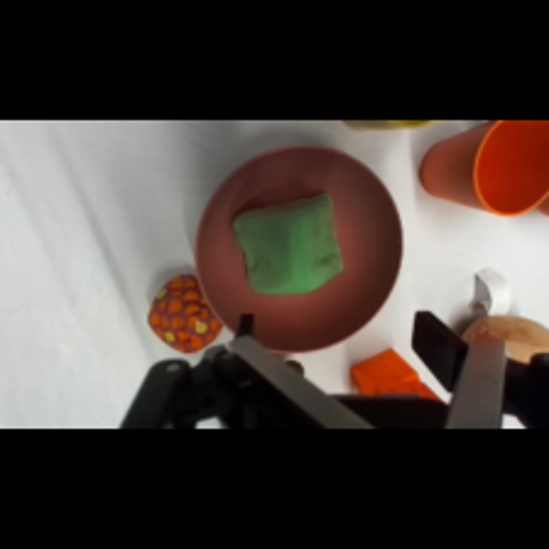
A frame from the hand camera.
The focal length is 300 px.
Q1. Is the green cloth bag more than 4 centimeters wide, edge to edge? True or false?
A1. true

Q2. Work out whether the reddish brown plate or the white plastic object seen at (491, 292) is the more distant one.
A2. the white plastic object

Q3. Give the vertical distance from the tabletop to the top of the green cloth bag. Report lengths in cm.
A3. around 5.3 centimeters

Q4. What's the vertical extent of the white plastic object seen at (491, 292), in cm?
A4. around 2.7 centimeters

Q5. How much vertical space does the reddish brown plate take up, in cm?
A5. around 5.8 centimeters

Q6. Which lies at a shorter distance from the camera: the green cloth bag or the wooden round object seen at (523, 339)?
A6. the green cloth bag

